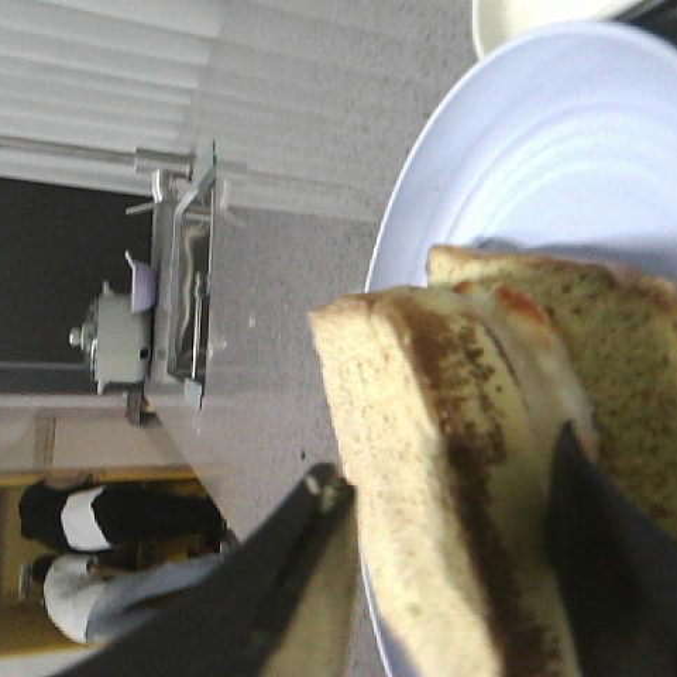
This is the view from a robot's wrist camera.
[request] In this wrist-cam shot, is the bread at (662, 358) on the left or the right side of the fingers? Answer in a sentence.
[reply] Aligning the TCP with the bread at (662, 358) requires a shift to the right.
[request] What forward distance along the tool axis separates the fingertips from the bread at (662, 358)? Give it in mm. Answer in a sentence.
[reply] Along the tool axis, the bread at (662, 358) sits beyond the tool tip by 37 millimeters.
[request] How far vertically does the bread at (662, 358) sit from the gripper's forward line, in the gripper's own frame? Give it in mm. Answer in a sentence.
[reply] The TCP, moving up or down in the tool frame to center on the bread at (662, 358), needs to go 12 millimeters up.
